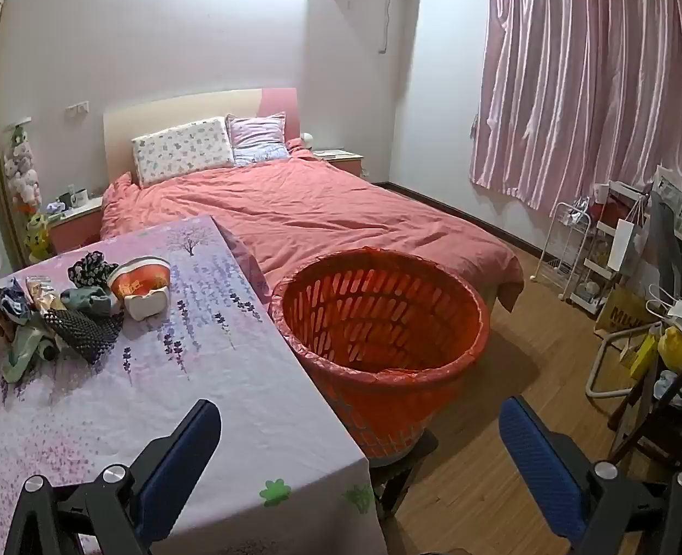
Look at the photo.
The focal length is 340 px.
Q1. Between the orange slotted basket seen at (385, 326) and the bed seen at (307, 207), how much farther out is the latter in metres?
A1. 0.89

Q2. If you measured from the camera, how much farther would the spot at pixel (283, 32) be than the spot at pixel (341, 466) in metres?
A2. 1.89

Q3. depth from camera for the spot at pixel (208, 124)
I need it in metres.
A3. 2.01

